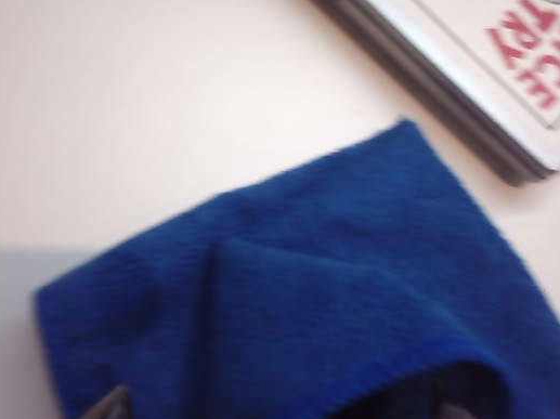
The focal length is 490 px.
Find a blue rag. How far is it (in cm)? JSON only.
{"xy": [295, 323], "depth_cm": 11.6}
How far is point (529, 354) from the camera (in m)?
0.161
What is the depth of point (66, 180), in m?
0.162
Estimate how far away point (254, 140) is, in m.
0.178
